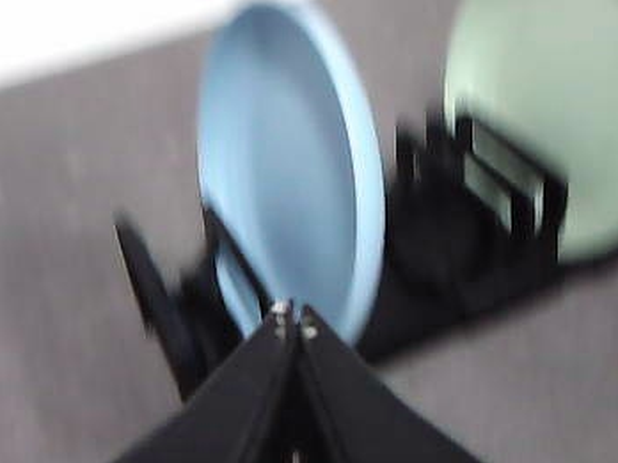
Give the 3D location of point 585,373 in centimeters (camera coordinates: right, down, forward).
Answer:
(14.9, 7.6, 44.9)

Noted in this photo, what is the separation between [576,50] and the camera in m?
0.519

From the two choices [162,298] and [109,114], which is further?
[109,114]

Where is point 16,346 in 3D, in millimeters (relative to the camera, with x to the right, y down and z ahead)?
(-183, 72, 509)

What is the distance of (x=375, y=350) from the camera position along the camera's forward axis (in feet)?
1.496

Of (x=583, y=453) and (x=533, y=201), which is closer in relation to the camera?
(x=583, y=453)

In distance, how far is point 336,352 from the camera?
0.370 feet

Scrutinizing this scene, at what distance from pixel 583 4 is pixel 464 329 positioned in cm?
22.4

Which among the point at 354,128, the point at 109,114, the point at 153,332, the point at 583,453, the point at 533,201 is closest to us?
the point at 354,128

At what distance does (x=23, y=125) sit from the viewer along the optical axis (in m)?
0.725

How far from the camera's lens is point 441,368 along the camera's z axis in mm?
463

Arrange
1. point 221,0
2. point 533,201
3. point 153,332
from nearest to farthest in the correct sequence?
1. point 533,201
2. point 153,332
3. point 221,0

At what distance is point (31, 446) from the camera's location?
1.475 feet

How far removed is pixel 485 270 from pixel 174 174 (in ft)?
0.903

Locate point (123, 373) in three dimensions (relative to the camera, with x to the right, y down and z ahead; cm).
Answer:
(-11.0, 8.4, 48.5)

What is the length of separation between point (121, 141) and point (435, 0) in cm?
36.2

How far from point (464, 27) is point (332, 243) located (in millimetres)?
215

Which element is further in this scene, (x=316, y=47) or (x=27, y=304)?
(x=27, y=304)

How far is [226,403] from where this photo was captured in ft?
0.320

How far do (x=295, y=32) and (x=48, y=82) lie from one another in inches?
17.94

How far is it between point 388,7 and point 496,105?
0.314 metres

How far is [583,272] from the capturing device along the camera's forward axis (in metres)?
0.498

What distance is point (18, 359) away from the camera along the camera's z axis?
1.644 feet
